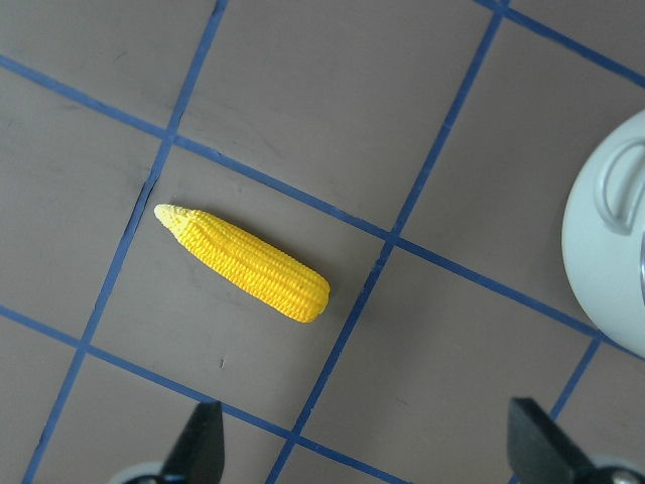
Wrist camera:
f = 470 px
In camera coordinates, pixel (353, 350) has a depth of 48.5 cm.
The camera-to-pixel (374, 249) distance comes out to 46.9 cm.
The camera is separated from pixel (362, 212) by 46.4 cm.
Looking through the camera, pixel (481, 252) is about 46.9 cm away.
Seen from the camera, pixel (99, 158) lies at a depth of 45.6 cm.
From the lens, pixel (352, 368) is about 48.8 cm away.
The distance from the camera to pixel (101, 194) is 46.1 cm.
